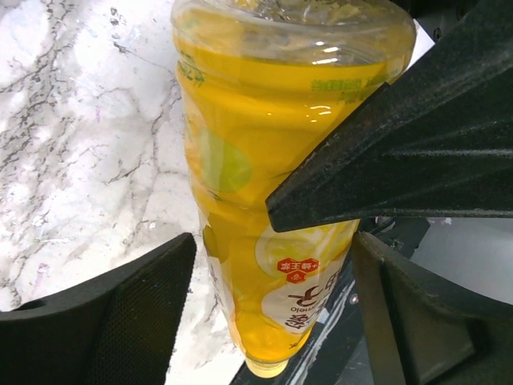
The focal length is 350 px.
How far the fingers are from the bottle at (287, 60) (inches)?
3.5in
